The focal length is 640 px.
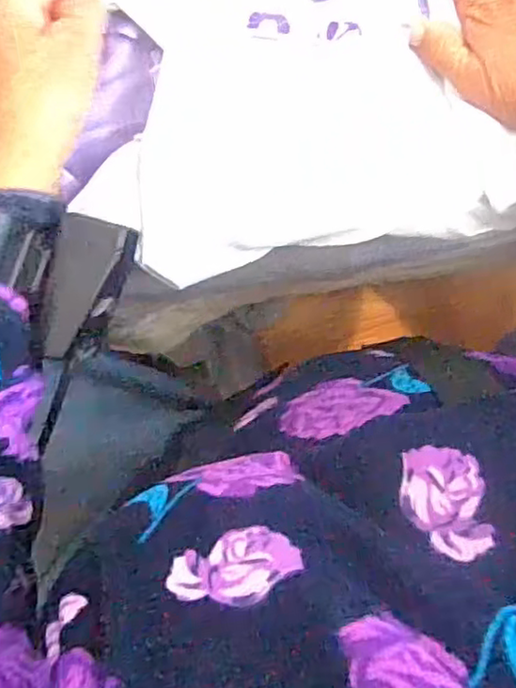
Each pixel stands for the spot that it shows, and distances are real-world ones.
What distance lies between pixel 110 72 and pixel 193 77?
0.189 ft

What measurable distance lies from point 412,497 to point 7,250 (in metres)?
0.209

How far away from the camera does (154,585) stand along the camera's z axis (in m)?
0.244

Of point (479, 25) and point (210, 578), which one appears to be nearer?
point (210, 578)

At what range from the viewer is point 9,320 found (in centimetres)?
30.4

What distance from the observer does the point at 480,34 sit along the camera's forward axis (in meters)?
0.349

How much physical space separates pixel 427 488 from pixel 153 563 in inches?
4.08

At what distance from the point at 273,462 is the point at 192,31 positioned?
252 mm

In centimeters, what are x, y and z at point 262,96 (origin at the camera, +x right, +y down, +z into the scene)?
(0.3, -14.7, 36.8)

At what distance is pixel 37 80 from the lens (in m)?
0.313

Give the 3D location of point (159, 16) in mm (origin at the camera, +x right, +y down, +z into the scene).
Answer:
(-58, -194, 367)

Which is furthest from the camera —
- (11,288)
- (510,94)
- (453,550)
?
(510,94)

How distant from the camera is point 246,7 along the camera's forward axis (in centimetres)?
36.5

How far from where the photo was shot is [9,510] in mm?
304

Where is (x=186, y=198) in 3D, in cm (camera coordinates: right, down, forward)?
(-4.2, -8.8, 38.5)

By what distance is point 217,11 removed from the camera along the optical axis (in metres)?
0.366

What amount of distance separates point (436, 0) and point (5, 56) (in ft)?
0.813

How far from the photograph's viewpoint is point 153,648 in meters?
0.218

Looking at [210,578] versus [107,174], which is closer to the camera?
[210,578]

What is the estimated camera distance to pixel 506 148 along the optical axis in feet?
1.173

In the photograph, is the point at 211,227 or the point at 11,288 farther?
the point at 211,227

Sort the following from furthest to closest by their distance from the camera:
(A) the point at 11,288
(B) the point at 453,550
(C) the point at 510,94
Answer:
1. (C) the point at 510,94
2. (A) the point at 11,288
3. (B) the point at 453,550

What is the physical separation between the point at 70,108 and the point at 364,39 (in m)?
0.170
